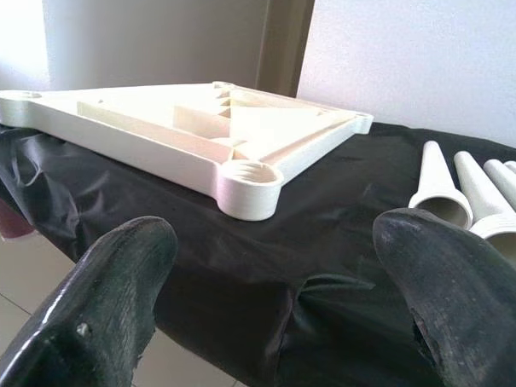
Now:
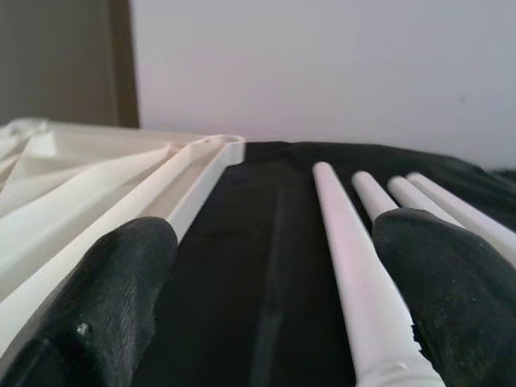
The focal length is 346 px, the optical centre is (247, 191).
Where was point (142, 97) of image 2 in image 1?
[301, 92]
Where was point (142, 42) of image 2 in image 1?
[311, 54]
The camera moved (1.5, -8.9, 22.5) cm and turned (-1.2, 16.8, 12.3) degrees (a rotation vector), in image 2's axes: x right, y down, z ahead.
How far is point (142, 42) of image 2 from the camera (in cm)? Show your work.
Same point in image 1: (311, 54)
Lens distortion: small
Corrected for the turn = (311, 54) rotated by (1.2, -16.8, -12.3) degrees = (178, 46)
Parallax in x = 178 - 142 = 36 px
Pixels from centre = 178 - 247 = -69 px
Depth = (focal length · move right - pixels from centre · move ahead) / parallax = (346 · 1.5 - (-69) · 22.5) / 36 = (519 - (-1552.5)) / 36 = 2071.5 / 36 = 57.5 cm
